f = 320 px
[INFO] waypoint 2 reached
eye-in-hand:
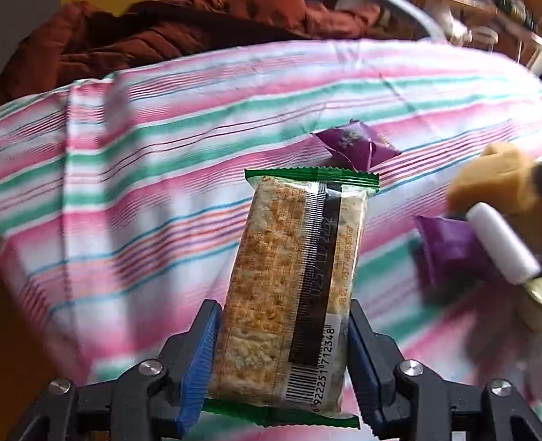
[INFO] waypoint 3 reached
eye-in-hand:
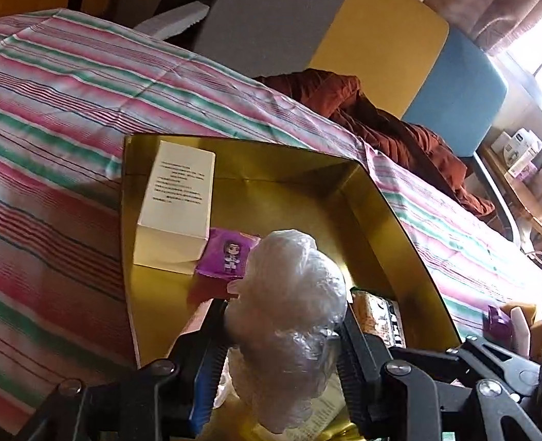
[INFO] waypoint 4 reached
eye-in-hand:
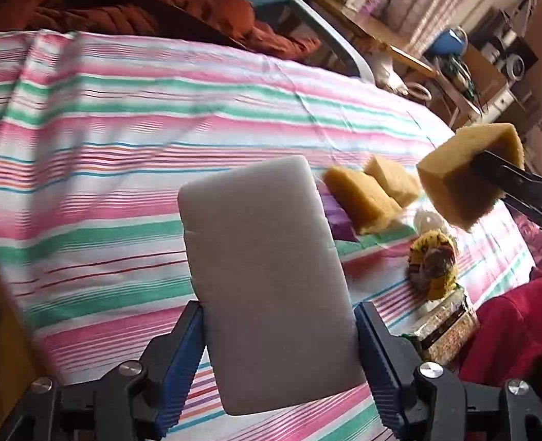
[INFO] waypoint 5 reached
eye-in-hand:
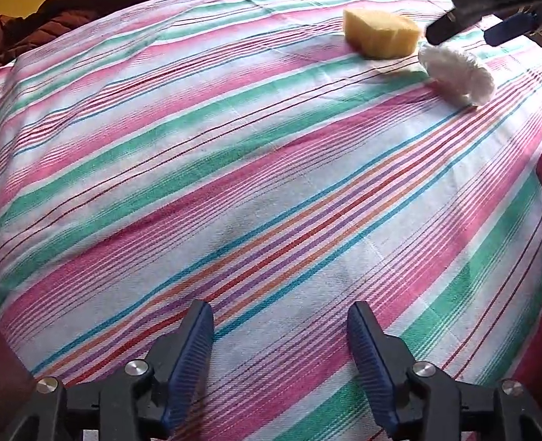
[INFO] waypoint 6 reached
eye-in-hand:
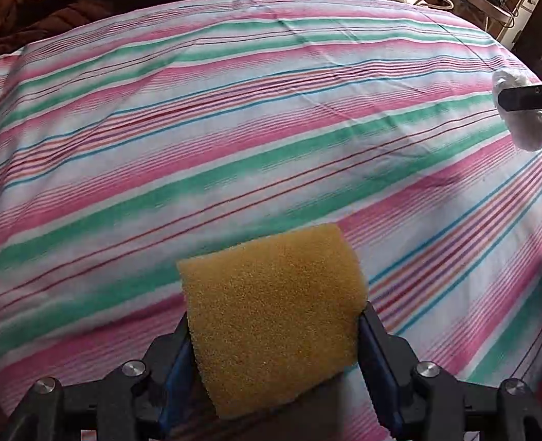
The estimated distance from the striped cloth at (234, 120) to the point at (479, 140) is two hundred thirty-two millimetres.
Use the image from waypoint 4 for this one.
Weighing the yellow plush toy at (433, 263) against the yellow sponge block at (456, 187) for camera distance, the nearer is the yellow sponge block.
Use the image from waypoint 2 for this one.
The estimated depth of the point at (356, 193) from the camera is one hundred thirty-one millimetres.
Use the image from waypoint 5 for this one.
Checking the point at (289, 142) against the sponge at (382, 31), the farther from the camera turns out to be the sponge at (382, 31).
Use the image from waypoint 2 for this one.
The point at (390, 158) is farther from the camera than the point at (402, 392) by two hundred one millimetres.
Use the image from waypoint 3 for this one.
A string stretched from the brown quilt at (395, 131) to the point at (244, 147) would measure five hundred six millimetres.
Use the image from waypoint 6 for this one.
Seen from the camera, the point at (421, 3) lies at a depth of eight hundred eighty-seven millimetres.
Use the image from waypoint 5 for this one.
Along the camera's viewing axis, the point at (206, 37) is two hundred sixty-six millimetres out.
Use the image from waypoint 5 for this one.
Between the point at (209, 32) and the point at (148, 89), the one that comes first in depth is the point at (148, 89).
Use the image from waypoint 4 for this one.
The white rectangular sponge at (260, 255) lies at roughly one hundred ten millimetres from the camera.
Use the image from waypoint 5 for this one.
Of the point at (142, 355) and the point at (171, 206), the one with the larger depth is the point at (171, 206).
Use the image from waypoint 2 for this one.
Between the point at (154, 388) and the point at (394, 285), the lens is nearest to the point at (154, 388).
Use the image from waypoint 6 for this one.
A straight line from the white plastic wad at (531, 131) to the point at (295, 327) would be two hundred fifty millimetres long.
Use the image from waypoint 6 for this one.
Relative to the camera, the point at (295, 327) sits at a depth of ninety-six millimetres.
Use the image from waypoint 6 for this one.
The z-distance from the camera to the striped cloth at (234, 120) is two hundred fourteen millimetres.
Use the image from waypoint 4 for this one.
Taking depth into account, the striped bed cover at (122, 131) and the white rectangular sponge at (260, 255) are two hundred six millimetres apart.
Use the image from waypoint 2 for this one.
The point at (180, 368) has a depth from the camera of seventy-nine millimetres.
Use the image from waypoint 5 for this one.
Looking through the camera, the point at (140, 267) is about one hundred thirty-seven millimetres away.
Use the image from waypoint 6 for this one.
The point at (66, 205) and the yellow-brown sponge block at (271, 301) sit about one hundred forty-one millimetres from each other.
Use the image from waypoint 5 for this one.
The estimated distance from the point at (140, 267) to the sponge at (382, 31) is two hundred sixty-three millimetres.
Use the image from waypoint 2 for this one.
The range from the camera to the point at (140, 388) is sixty-eight millimetres.
